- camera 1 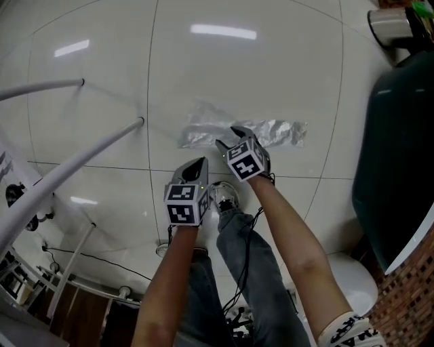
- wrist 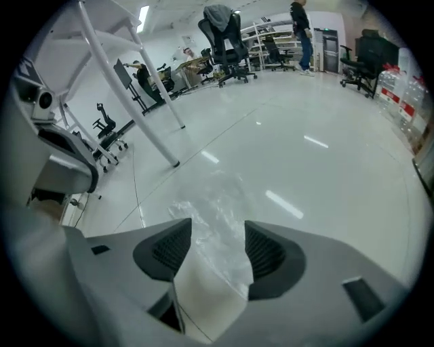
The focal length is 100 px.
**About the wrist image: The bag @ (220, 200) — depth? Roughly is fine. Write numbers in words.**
two hundred twenty-eight millimetres

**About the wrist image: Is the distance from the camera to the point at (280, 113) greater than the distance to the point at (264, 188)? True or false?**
true

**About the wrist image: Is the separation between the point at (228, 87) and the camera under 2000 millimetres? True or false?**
true

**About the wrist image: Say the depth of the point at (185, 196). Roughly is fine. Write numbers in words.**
two hundred sixty-three millimetres

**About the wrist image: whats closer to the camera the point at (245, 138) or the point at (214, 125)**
the point at (245, 138)

